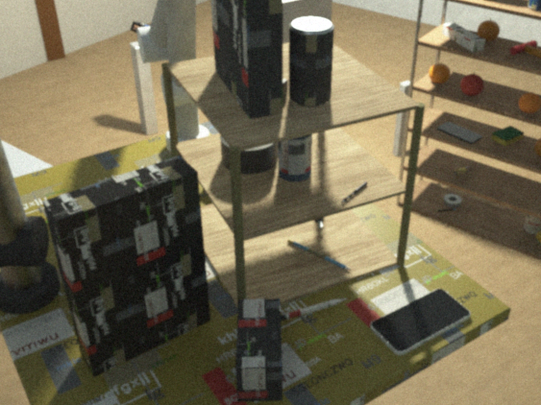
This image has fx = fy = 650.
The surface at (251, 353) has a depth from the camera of 92.3 centimetres.
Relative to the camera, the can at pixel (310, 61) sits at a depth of 94.4 centimetres.
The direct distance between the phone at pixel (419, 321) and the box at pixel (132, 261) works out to 46.7 centimetres.
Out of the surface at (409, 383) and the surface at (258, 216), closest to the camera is the surface at (258, 216).
